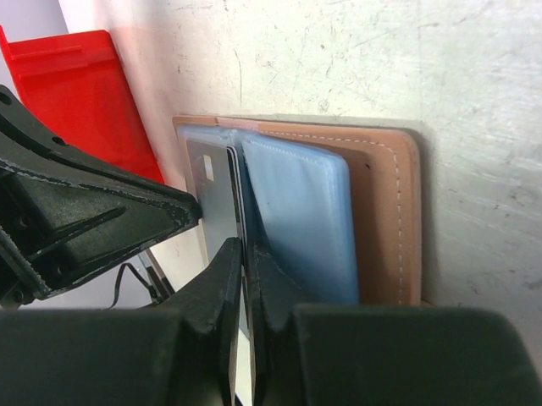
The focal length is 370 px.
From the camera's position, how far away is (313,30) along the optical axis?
0.297ft

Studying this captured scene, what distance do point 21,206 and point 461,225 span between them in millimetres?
182

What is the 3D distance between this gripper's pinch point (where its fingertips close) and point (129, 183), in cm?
7.1

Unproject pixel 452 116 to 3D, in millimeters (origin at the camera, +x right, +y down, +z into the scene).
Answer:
(33, -16, 68)

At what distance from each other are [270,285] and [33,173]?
12.3 cm

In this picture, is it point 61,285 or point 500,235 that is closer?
point 500,235

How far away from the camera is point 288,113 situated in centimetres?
11.2

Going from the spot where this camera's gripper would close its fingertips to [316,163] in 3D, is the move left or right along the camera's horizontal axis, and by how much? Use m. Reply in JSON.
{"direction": "right", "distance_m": 0.023}

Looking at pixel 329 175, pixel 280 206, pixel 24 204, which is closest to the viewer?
pixel 329 175

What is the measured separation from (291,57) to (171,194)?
105mm

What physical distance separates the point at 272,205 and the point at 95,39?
0.25 metres

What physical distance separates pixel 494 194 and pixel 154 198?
0.480 feet

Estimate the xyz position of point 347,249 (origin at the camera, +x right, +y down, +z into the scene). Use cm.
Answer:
(1.9, 1.2, 9.5)

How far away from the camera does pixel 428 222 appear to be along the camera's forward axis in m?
0.08

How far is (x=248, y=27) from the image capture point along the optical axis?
0.376 feet

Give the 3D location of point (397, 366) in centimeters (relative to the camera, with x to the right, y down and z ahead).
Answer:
(1.0, 1.4, 3.1)

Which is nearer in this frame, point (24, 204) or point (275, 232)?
point (275, 232)

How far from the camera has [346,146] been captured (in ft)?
0.30

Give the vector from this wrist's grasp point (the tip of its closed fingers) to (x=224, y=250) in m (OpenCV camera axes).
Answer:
(-0.005, -0.001, -0.022)

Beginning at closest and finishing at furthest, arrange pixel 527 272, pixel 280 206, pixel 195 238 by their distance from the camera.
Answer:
pixel 527 272
pixel 280 206
pixel 195 238

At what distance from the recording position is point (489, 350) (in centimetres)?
3.2

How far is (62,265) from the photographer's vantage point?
0.18 meters

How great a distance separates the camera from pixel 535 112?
56mm

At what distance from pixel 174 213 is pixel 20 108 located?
0.10m

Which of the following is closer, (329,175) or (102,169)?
(329,175)

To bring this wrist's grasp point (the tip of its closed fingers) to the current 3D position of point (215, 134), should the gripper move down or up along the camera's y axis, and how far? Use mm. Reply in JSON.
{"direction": "up", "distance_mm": 46}

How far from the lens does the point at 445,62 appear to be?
0.07m
